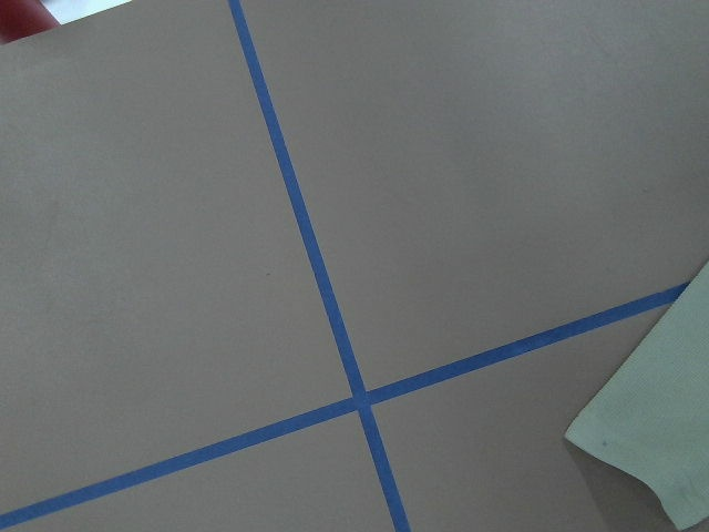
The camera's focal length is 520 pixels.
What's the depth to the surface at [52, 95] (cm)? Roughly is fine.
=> 45
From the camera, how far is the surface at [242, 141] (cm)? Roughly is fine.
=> 43
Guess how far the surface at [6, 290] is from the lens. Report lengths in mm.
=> 410
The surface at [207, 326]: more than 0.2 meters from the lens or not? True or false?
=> true
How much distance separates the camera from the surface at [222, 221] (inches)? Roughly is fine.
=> 16
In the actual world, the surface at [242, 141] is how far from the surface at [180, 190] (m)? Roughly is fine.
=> 0.06
